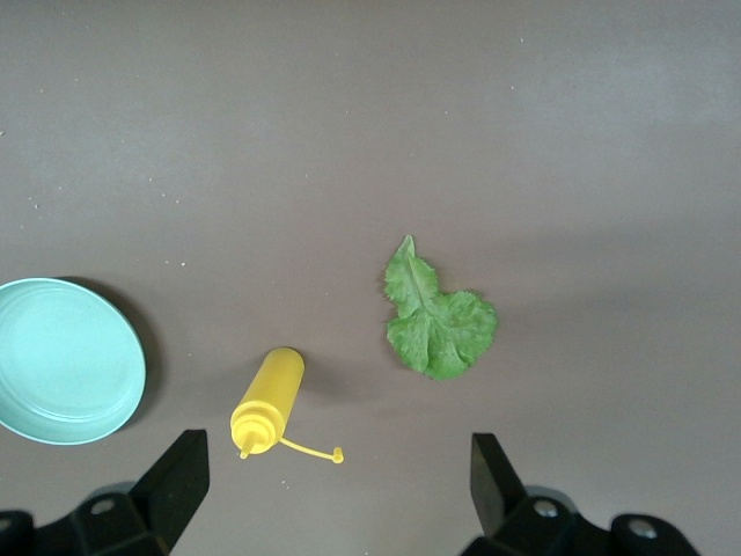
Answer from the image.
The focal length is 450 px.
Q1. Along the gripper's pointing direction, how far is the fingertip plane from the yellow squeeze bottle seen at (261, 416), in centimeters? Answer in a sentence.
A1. The axial distance from the jaws to the yellow squeeze bottle seen at (261, 416) is 21.1 centimeters.

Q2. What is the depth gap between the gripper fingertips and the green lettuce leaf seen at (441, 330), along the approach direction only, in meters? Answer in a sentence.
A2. Along the gripper's pointing direction, the green lettuce leaf seen at (441, 330) lies ahead of the fingertips by 0.342 meters.

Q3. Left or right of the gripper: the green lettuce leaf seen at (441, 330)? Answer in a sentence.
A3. With the gripper as reference, the green lettuce leaf seen at (441, 330) sits to the right.

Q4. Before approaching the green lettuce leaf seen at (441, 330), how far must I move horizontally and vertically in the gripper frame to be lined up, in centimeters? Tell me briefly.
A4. It's 9.1 centimeters to the right and 3.8 centimeters down.

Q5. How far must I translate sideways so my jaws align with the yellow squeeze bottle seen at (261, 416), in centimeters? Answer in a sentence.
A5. The side-to-side move that centers the gripper on the yellow squeeze bottle seen at (261, 416) is 8.3 centimeters to the left.

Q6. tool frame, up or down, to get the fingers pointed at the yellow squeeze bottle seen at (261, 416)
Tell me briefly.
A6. Move the gripper down.

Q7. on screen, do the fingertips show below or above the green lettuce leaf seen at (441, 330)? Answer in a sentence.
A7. The fingertips appear below the green lettuce leaf seen at (441, 330) in the image.

